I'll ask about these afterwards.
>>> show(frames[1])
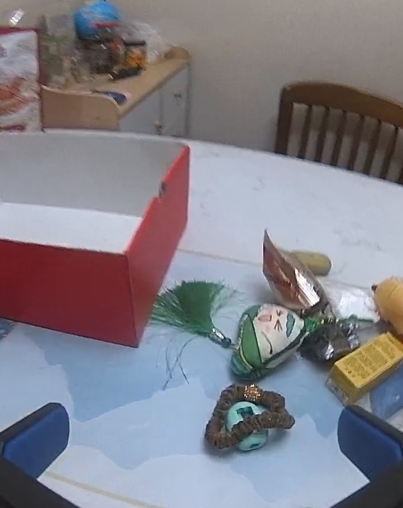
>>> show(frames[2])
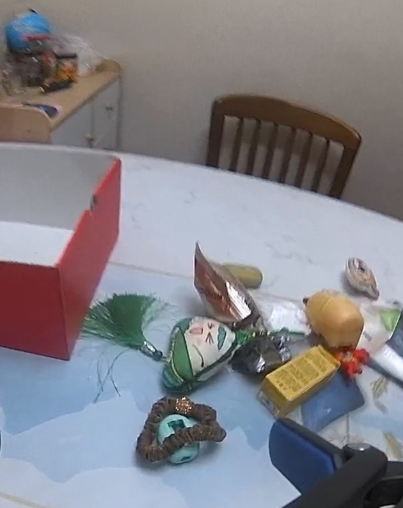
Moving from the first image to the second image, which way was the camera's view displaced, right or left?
right

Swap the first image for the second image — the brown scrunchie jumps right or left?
left

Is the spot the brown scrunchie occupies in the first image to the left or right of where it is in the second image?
right

